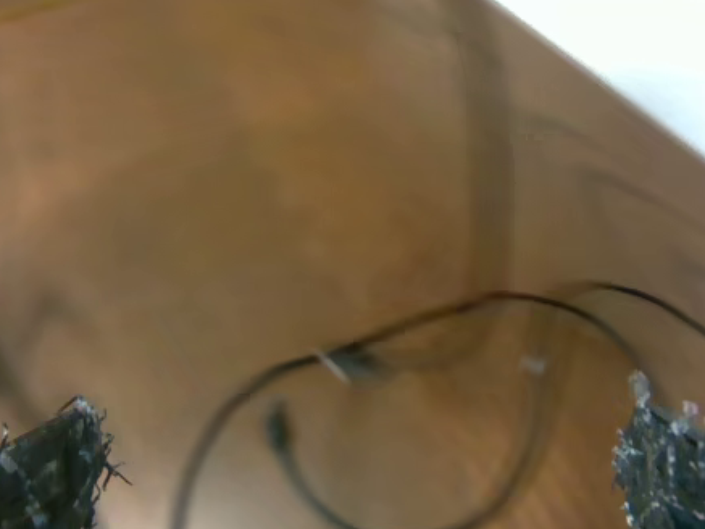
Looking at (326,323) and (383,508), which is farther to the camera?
(326,323)

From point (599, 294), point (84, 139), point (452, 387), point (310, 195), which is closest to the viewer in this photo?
point (452, 387)

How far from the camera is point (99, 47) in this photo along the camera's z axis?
63.9 cm

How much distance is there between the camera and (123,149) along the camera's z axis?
20.79 inches

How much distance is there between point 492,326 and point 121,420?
0.28m

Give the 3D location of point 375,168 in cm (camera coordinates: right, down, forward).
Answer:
(2.1, -8.9, 48.9)

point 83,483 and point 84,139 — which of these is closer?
point 83,483

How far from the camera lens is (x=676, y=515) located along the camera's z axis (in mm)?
73

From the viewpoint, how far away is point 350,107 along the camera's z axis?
54.2 centimetres

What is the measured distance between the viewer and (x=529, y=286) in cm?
40.5

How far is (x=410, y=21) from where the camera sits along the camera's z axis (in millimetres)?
625

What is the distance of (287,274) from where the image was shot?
42.7 centimetres

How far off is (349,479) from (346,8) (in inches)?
21.91

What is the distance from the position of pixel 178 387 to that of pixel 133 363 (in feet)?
0.14

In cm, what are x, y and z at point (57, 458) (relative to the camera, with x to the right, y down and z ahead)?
(-4.7, 3.1, 8.2)

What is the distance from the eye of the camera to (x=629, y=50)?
494 mm

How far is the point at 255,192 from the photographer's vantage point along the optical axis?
0.48 m

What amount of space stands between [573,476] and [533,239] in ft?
0.61

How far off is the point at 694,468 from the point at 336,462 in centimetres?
29.1

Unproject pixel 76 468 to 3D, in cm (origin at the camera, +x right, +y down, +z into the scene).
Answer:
(-4.7, 3.5, 8.7)

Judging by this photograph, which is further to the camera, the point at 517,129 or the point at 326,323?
the point at 517,129

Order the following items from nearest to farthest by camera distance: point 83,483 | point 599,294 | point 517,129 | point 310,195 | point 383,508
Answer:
point 83,483, point 383,508, point 599,294, point 310,195, point 517,129

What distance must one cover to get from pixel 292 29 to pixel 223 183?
10.00 inches
